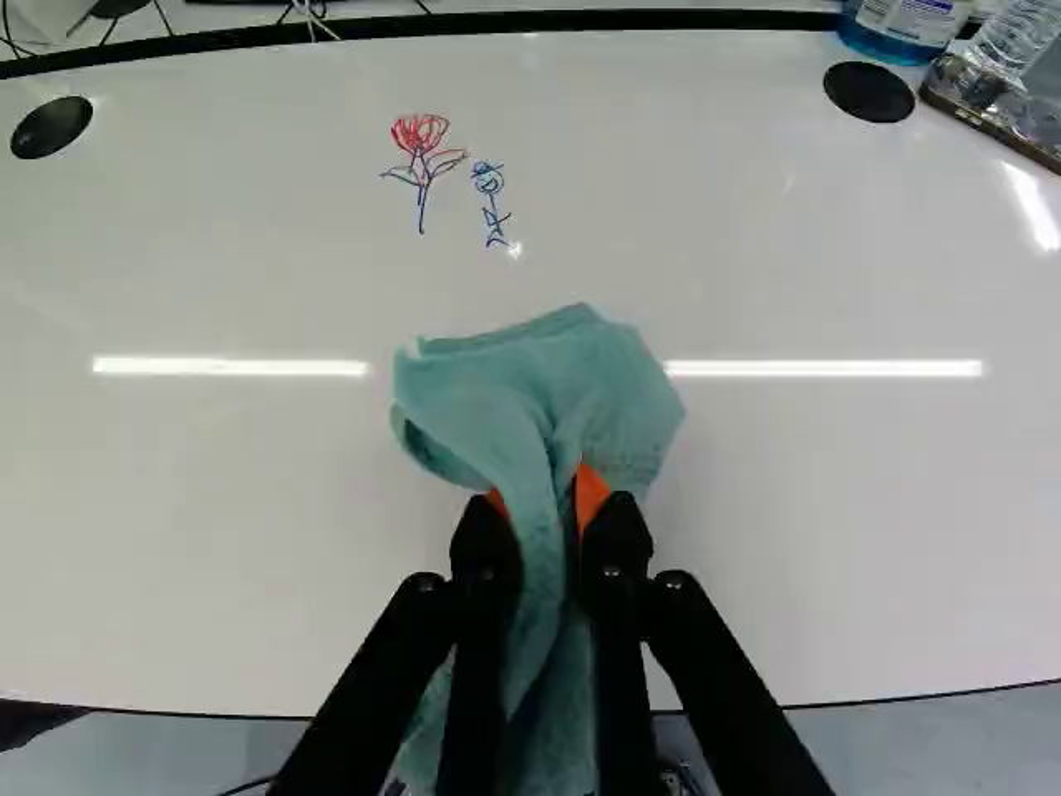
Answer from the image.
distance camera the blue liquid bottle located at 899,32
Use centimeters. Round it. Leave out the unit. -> 37
